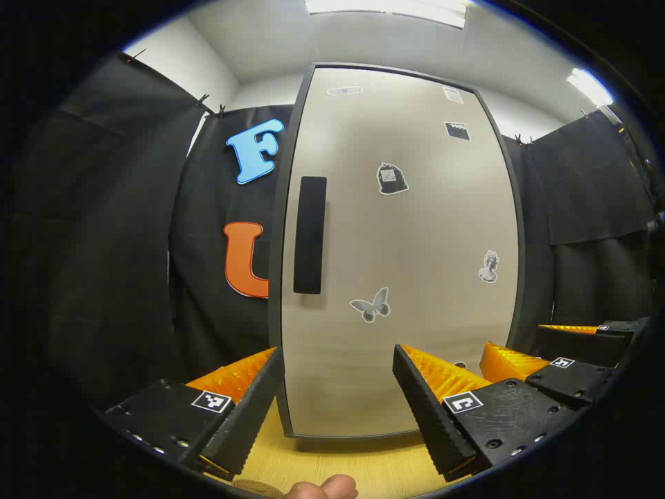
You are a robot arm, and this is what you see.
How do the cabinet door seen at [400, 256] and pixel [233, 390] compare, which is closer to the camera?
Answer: The nearer one is pixel [233, 390].
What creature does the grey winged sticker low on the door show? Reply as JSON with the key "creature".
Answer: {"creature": "butterfly"}
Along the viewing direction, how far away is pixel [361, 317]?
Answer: 0.253 metres, roughly.
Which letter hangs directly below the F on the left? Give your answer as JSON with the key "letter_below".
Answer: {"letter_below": "U"}
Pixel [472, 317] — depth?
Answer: 0.248 metres, roughly.
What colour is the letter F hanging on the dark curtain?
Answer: Light blue
